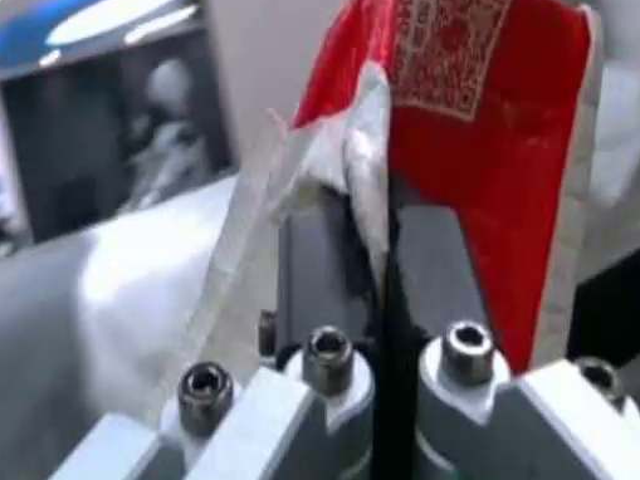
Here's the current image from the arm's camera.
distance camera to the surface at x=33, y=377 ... 70.8 cm.
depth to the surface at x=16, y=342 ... 72.0 cm.
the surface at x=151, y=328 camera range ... 76.5 cm.
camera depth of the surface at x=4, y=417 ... 68.8 cm.
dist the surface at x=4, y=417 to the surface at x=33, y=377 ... 4.4 cm.
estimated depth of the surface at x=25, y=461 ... 68.8 cm.
